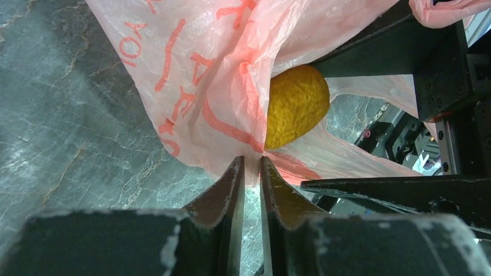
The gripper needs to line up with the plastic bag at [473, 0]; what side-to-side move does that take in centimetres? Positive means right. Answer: 9.5
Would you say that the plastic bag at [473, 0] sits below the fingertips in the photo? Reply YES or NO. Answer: NO
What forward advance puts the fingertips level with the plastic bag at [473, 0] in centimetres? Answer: 3.3
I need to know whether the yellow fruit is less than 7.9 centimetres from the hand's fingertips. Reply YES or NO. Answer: YES
